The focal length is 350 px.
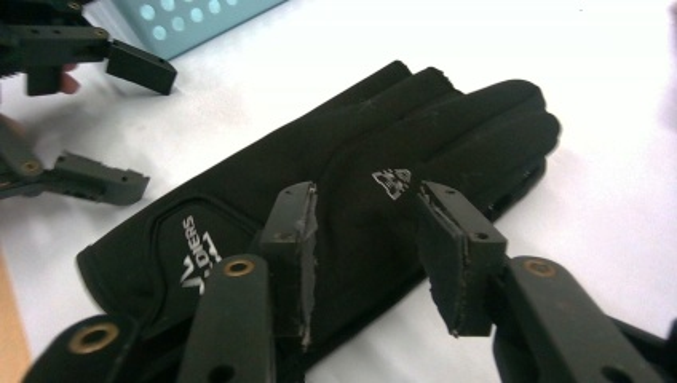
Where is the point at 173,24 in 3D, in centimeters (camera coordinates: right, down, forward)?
(-12.0, -12.1, 25.1)

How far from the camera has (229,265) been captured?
0.070 meters

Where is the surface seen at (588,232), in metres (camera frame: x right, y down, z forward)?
(0.110, 0.018, 0.151)

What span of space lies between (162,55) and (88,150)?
0.297 ft

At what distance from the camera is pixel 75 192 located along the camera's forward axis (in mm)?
170

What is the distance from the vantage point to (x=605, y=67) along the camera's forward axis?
207mm

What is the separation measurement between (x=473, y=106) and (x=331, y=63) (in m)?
0.109

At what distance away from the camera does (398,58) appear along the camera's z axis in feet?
0.772

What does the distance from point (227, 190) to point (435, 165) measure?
9.9 centimetres

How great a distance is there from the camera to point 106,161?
0.703 feet

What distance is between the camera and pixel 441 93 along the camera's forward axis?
0.190 meters

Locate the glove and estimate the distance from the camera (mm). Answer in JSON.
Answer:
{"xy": [336, 192], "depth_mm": 156}

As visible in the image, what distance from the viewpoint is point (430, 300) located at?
142 mm

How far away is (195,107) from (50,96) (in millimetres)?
121

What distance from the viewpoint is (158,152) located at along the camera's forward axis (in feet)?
0.703

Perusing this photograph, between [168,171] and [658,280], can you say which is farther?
[168,171]

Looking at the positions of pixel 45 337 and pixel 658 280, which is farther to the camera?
pixel 45 337

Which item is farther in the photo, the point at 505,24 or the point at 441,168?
the point at 505,24
